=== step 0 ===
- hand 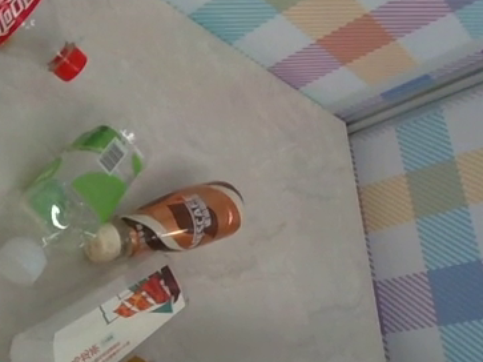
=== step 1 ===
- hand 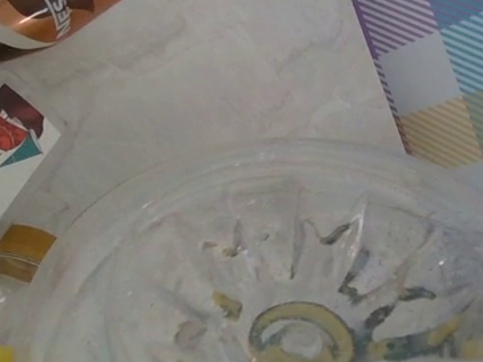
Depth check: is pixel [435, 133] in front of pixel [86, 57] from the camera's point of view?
no
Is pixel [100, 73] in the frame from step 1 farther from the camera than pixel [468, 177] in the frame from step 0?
no
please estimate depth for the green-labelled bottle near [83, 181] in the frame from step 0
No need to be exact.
about 0.39 meters
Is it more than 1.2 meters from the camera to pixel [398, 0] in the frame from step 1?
no
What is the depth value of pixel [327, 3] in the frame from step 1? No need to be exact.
about 0.63 meters
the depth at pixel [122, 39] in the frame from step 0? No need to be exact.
about 0.56 meters
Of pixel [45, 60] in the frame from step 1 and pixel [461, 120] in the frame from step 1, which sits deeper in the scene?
pixel [461, 120] in the frame from step 1
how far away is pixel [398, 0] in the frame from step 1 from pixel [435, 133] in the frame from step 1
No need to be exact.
about 0.18 meters
